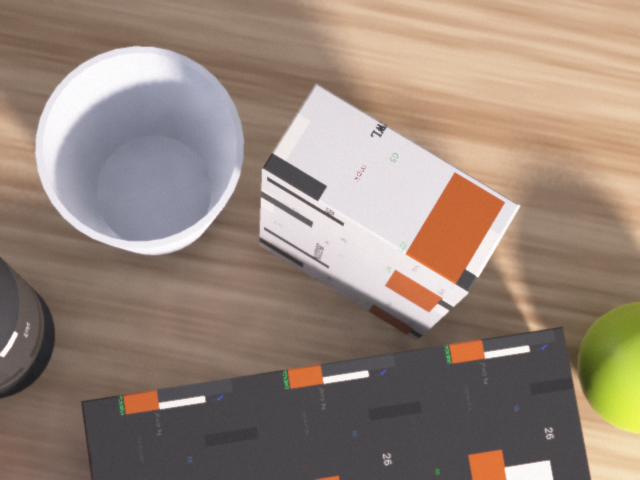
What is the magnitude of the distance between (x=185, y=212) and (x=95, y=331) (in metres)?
0.072

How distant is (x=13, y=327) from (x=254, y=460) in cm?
12.3

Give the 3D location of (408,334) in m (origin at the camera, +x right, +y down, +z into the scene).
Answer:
(0.043, 0.046, 0.723)

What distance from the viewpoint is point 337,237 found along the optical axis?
1.969ft

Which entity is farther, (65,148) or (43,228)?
(43,228)

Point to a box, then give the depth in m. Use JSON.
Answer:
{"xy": [377, 214], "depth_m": 0.557}

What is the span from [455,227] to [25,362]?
217 millimetres

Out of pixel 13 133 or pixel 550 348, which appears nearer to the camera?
pixel 550 348

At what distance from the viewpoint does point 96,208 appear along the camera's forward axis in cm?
72.0

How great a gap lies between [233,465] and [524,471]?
5.01 inches

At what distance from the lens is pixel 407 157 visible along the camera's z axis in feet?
1.842

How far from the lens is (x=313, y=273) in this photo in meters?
0.716

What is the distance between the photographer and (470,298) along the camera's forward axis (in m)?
0.733

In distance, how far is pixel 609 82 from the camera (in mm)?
755

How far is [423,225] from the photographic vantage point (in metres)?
0.557

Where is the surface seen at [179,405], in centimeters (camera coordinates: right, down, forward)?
(-6.1, 7.2, 65.4)

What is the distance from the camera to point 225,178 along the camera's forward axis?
2.199 ft

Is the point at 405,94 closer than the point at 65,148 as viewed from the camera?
No
